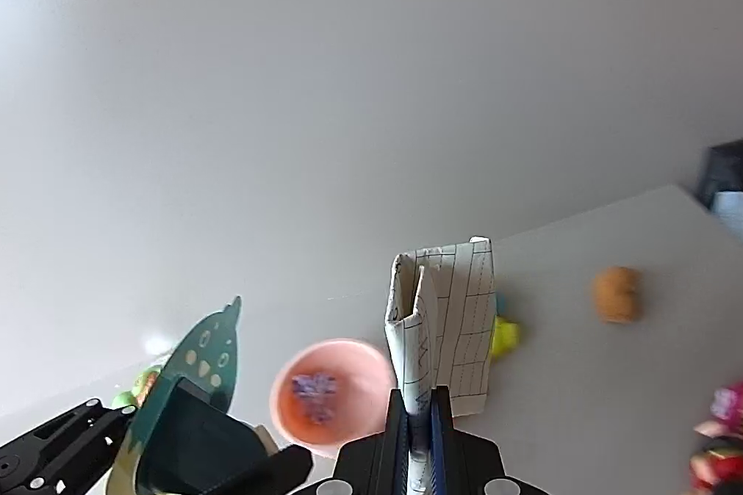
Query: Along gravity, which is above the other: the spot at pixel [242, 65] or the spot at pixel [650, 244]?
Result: the spot at pixel [242, 65]
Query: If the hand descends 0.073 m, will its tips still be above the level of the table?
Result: yes
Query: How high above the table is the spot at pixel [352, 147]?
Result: approximately 0.135 m
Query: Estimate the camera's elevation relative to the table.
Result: approximately 0.297 m
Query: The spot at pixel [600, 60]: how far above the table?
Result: approximately 0.158 m
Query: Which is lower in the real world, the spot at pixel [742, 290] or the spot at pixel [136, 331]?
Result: the spot at pixel [742, 290]
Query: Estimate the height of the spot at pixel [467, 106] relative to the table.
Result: approximately 0.142 m
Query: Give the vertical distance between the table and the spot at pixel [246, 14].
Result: approximately 0.263 m
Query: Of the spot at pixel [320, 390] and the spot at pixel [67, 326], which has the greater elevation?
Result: the spot at pixel [67, 326]
